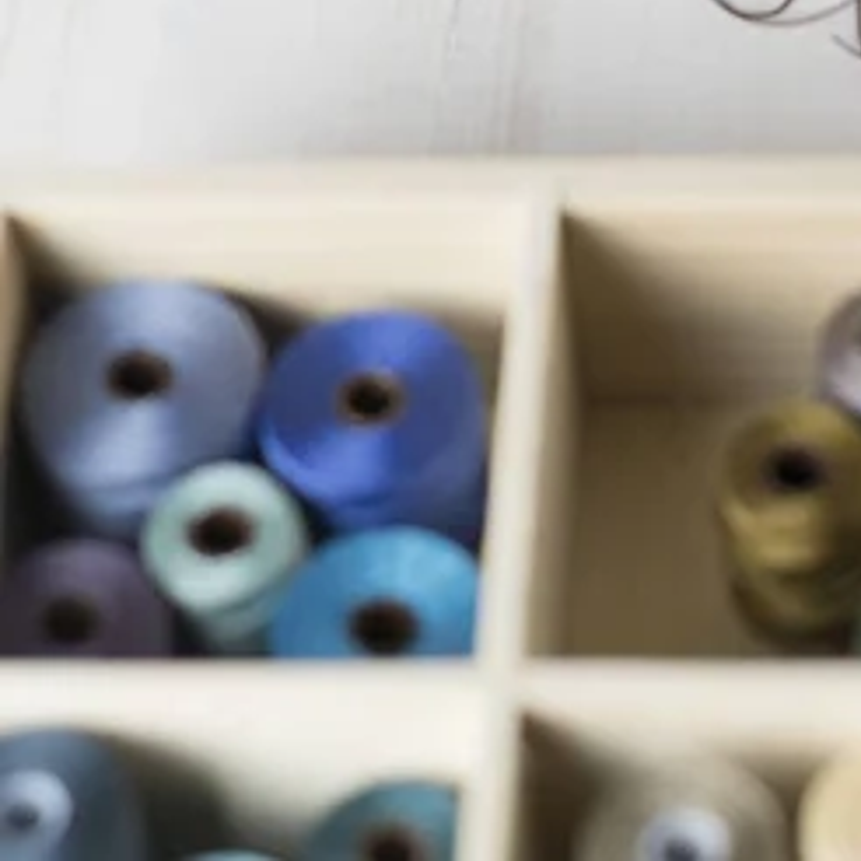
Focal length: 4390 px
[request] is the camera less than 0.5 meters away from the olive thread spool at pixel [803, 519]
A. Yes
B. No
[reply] B. No
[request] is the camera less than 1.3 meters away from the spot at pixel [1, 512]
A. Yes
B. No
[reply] A. Yes
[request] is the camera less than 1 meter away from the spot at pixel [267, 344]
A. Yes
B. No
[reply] A. Yes
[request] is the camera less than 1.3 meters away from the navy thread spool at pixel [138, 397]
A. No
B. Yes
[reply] B. Yes
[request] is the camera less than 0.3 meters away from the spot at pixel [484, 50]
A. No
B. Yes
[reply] A. No
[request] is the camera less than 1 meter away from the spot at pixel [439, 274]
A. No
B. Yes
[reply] B. Yes
